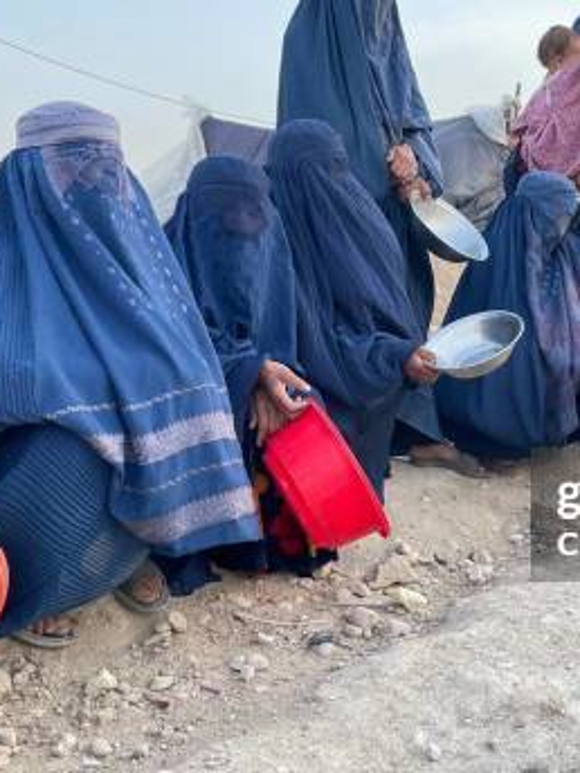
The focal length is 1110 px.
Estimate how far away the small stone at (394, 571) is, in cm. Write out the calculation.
Endpoints: (370, 582), (418, 574)
Physical span ~ 13.6 cm
Span in pixels = sqrt((418 - 370)**2 + (582 - 574)**2) = 49 px
Distance from the camera = focal length * physical span / span in pixels = 1110 * 13.6 / 49 = 308.1 cm
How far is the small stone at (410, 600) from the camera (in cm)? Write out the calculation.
Endpoints: (387, 590), (427, 607)
Physical span ~ 11.2 cm
Span in pixels = sqrt((427 - 387)**2 + (607 - 590)**2) = 43 px
Distance from the camera = focal length * physical span / span in pixels = 1110 * 11.2 / 43 = 289.1 cm
